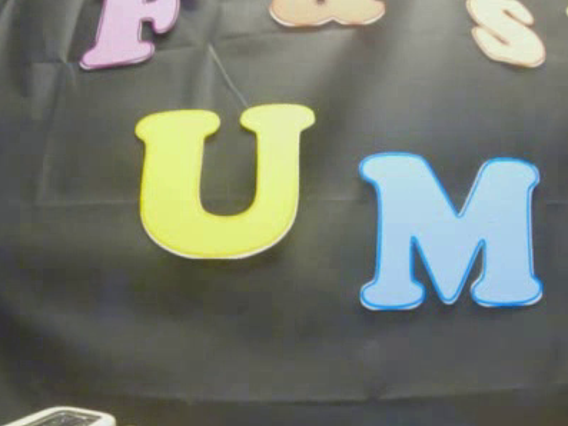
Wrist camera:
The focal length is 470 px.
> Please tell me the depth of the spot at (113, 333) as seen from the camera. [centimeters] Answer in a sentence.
From the viewpoint of this photo, the spot at (113, 333) is 77.1 cm away.
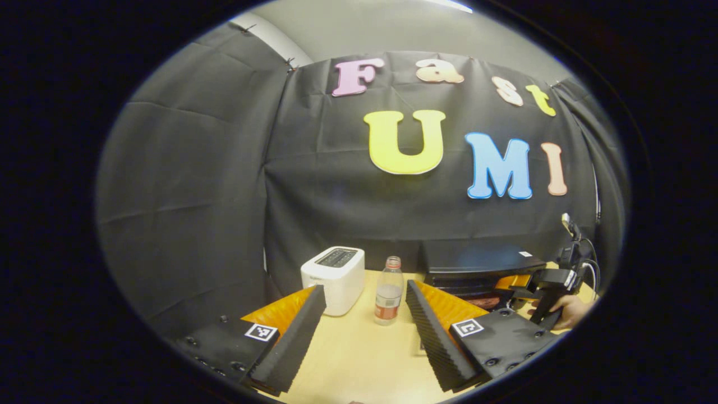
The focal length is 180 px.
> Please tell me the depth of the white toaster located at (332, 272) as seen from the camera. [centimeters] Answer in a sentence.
From the viewpoint of this photo, the white toaster located at (332, 272) is 38.0 cm away.
